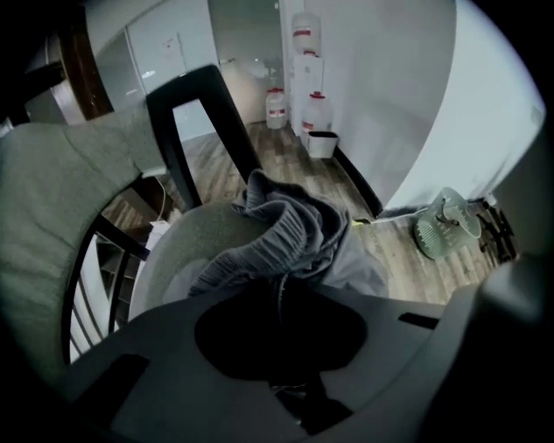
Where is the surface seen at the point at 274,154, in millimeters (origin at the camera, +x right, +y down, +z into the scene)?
(-24, -603, 1107)

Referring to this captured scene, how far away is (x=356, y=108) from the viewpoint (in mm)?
595

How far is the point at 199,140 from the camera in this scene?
5.234ft

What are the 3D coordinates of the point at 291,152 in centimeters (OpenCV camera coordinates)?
(12.7, -62.3, 110.8)

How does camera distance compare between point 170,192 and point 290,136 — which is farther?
point 290,136

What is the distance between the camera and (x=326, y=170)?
3.062 ft

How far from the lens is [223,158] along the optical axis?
3.753ft

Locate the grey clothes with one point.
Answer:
(291, 228)

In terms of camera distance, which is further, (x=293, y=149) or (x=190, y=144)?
(x=190, y=144)

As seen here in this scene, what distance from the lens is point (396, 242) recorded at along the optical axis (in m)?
0.566

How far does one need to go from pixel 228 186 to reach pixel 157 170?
1172 millimetres

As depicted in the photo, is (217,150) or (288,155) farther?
(217,150)

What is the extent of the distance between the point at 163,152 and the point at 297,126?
1.465 meters

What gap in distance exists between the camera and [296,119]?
1.177 metres

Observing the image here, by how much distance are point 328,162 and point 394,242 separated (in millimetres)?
768

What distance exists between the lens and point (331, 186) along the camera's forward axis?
0.828 metres

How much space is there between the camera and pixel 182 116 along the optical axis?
1442 millimetres

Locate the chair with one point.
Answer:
[160,255]

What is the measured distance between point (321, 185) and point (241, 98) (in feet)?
5.885
